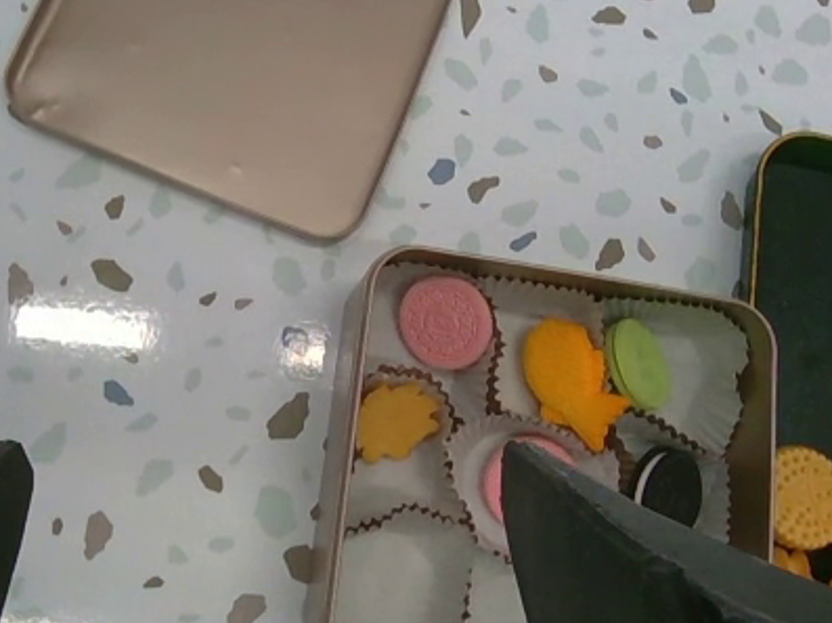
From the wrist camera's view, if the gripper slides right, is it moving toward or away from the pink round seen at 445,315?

toward

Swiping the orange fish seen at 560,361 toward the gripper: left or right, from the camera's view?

left

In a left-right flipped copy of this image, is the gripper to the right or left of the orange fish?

right

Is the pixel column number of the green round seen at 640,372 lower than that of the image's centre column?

no

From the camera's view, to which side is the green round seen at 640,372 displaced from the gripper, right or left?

right

